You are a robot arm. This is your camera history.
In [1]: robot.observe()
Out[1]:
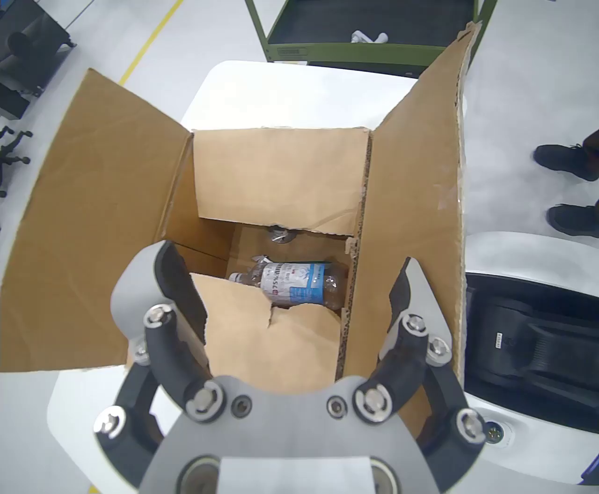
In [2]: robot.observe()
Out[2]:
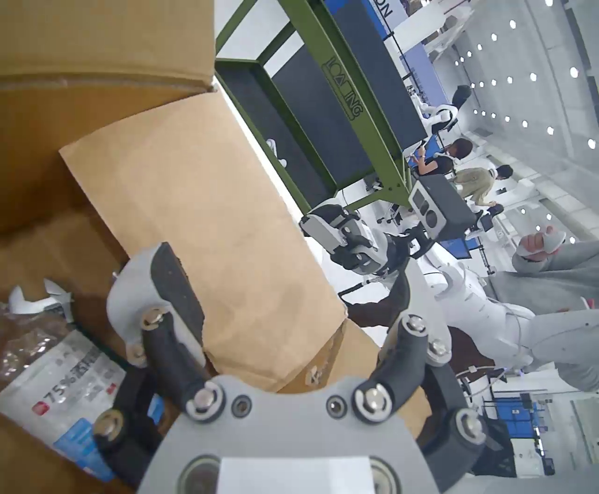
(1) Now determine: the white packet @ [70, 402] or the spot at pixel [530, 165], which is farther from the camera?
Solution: the spot at pixel [530, 165]
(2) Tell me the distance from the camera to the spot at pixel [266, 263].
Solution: roughly 0.182 meters
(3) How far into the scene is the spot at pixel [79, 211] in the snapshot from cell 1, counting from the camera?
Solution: roughly 0.216 meters
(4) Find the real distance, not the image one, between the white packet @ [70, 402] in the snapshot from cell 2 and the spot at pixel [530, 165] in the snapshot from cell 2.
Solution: roughly 8.046 meters
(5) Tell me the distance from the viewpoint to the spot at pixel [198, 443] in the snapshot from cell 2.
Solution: roughly 0.050 meters
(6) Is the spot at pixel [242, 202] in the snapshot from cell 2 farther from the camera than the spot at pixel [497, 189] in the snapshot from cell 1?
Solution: no
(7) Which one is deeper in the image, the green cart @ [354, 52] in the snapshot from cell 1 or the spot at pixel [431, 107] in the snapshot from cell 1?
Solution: the green cart @ [354, 52] in the snapshot from cell 1
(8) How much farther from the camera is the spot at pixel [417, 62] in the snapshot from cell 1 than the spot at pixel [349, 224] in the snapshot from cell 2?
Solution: 0.362 meters
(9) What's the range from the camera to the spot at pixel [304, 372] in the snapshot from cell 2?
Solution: roughly 0.176 meters
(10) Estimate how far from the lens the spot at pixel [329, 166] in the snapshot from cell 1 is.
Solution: roughly 0.254 meters
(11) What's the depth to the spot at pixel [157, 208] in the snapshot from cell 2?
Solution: roughly 0.147 meters
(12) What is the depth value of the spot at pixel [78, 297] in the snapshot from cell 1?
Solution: roughly 0.217 meters
